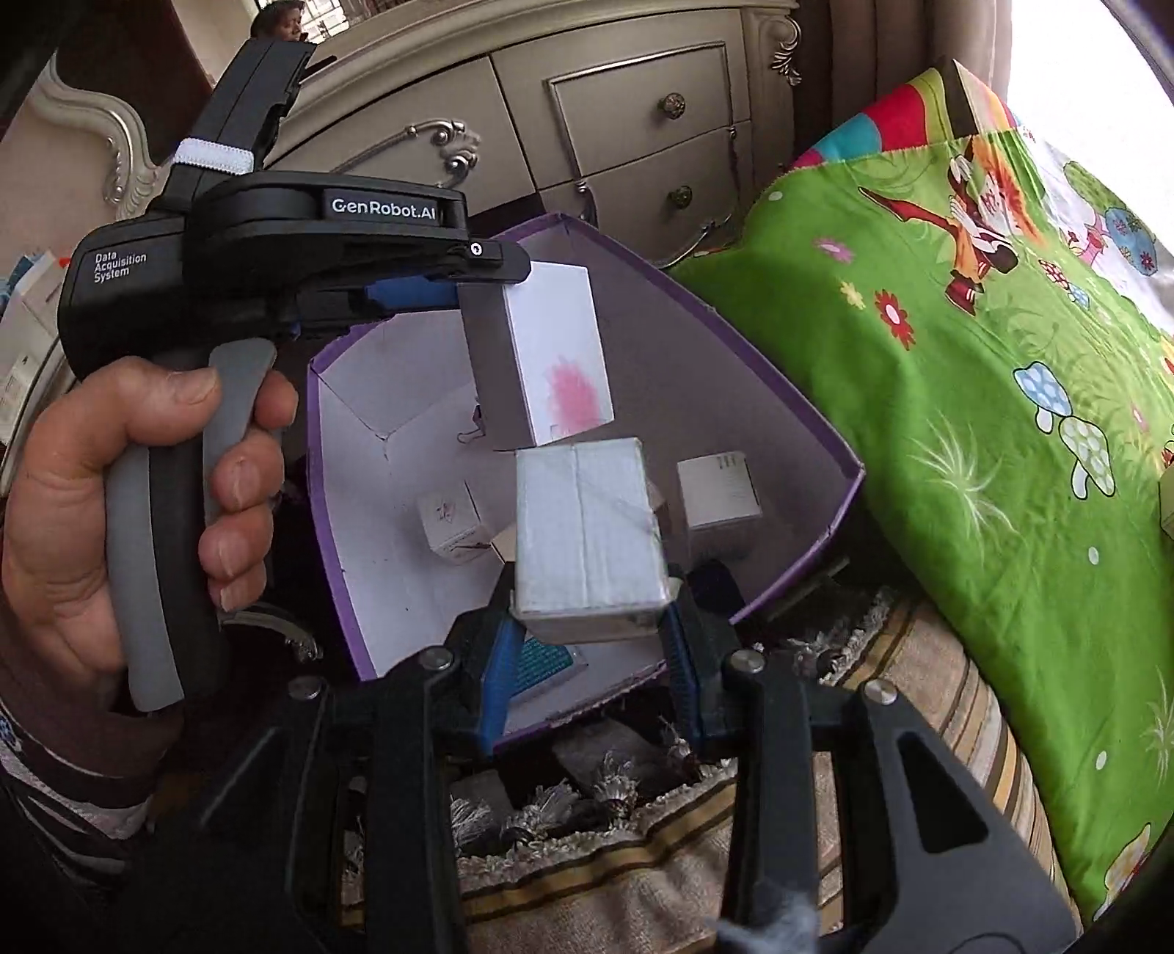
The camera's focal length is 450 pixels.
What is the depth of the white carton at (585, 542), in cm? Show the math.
Actual size ≈ 3.3 cm
Edge pixels: (517, 550), (659, 534)
Apparent size = √((659 - 517)² + (550 - 534)²) = 143 px
Distance from the camera = focal length · actual size / apparent size = 450 · 3.3 / 143 = 10.4 cm
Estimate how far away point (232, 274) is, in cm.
8.0
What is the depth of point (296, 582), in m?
0.873
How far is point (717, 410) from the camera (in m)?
0.275
